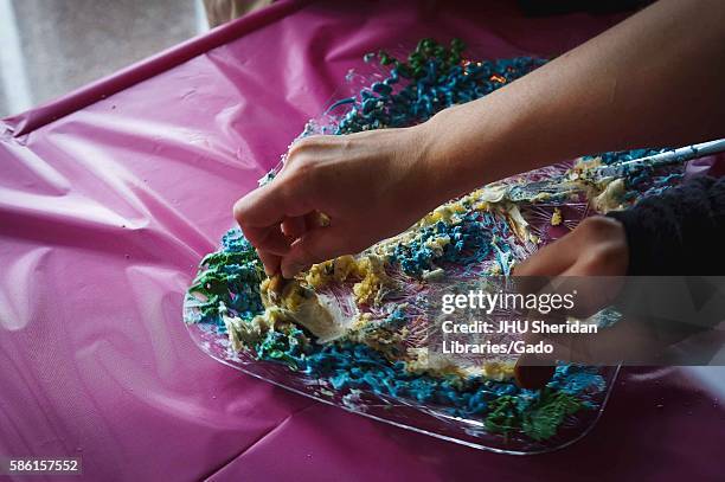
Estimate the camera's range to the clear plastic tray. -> 0.778 m
